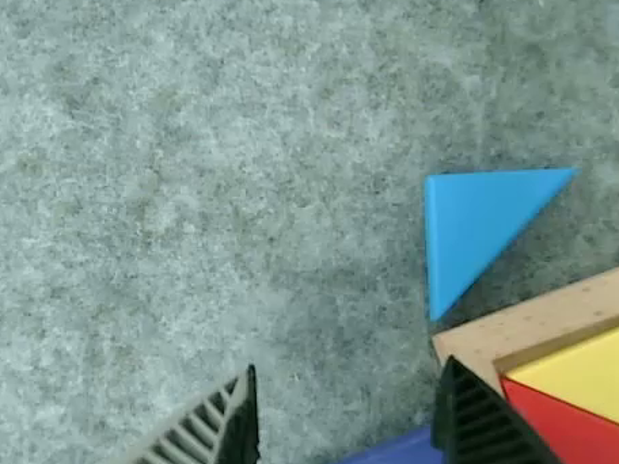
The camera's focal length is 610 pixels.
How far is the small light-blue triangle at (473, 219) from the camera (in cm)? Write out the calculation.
Real span ≈ 2.4 cm
Edge pixels: (428, 177), (505, 248)
Span in the image = √((505 - 428)² + (248 - 177)²) = 105 px
Depth = focal length × real span / span in the image = 610 × 2.4 / 105 = 13.9 cm
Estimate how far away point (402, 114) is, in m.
0.159
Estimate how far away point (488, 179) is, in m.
0.143
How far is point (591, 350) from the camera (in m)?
0.138
